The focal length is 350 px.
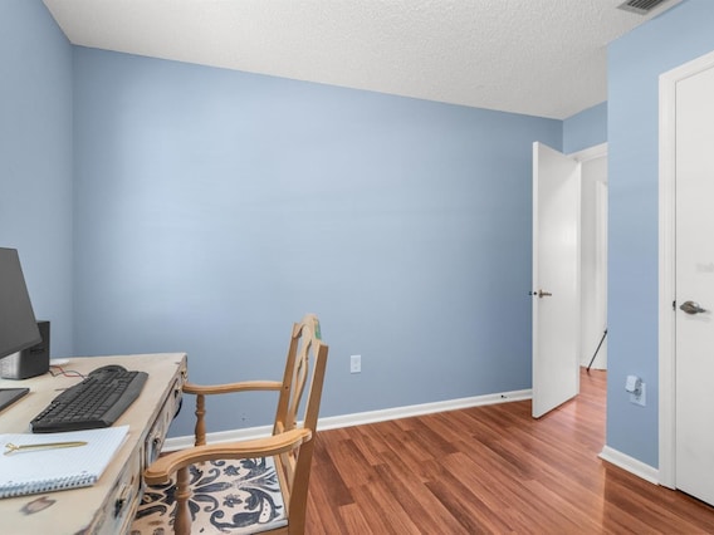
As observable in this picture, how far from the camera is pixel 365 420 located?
8.63 ft

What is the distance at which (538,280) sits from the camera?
8.83 feet

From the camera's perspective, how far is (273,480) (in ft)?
3.87

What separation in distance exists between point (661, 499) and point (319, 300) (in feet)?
7.08

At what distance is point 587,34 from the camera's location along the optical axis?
6.91 feet

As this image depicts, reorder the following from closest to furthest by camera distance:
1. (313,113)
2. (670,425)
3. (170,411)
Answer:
(170,411) → (670,425) → (313,113)

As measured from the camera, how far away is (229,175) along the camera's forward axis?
2303mm

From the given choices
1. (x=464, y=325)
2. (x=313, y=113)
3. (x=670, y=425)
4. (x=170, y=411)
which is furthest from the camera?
(x=464, y=325)

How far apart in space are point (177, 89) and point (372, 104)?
4.50ft

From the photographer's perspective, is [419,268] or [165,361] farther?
[419,268]

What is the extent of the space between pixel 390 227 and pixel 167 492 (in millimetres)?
2127

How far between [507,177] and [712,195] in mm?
1475

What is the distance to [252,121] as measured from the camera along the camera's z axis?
2353 millimetres

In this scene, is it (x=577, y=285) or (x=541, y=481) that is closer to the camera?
(x=541, y=481)

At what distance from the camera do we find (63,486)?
62 centimetres

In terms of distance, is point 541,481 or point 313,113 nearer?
point 541,481

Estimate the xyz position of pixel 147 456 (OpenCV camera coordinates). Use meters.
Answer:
(-0.58, 0.52, 0.92)

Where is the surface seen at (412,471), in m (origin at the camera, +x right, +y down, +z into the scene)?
(0.32, 1.18, 2.02)

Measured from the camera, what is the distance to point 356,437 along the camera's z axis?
242cm

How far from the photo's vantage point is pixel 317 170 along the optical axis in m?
2.51

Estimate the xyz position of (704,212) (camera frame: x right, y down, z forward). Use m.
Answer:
(1.72, -0.27, 1.81)

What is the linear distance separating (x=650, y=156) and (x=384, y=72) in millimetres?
1673

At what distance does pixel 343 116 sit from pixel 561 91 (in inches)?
67.5
